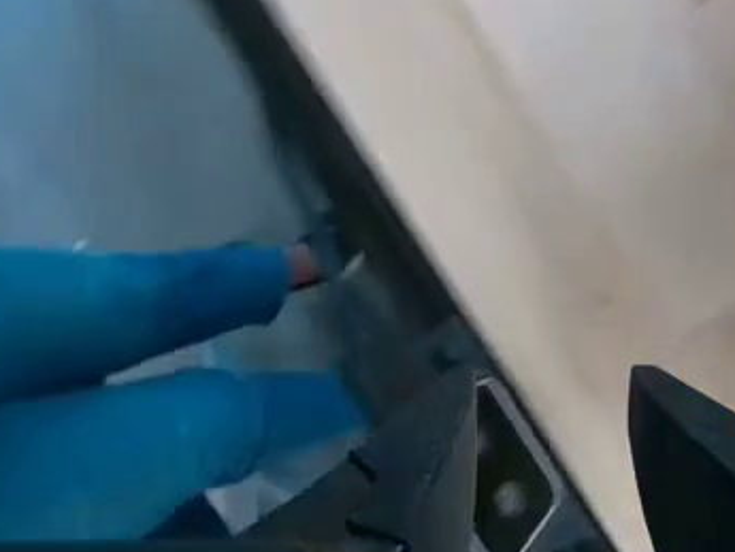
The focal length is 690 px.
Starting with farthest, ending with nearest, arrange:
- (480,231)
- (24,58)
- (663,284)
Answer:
(24,58)
(480,231)
(663,284)

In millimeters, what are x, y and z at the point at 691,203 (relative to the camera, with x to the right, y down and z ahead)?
(84, -19, 169)

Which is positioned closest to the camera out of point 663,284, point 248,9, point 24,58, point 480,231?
point 663,284

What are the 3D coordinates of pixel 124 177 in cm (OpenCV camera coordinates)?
(-45.9, -19.0, 144.4)

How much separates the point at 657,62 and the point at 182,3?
159 mm

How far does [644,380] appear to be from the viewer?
0.09 metres

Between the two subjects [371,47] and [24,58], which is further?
[24,58]

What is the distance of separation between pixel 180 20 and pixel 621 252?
0.545ft

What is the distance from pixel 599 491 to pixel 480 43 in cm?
13.8

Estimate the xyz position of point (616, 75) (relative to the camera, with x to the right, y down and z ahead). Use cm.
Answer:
(6.5, -5.2, 17.2)

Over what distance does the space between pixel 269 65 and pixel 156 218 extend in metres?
1.25

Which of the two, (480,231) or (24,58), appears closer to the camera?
(480,231)

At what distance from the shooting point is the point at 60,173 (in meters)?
1.54

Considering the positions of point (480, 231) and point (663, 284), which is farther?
point (480, 231)

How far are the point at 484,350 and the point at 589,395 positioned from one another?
3.5 centimetres

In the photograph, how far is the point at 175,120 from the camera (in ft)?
4.33

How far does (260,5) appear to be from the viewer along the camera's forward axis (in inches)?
8.97

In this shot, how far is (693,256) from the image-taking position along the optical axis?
0.17 meters

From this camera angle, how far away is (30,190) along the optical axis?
1603mm

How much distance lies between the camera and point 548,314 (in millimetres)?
199

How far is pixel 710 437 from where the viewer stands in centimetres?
7.3

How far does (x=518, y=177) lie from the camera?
0.635 ft
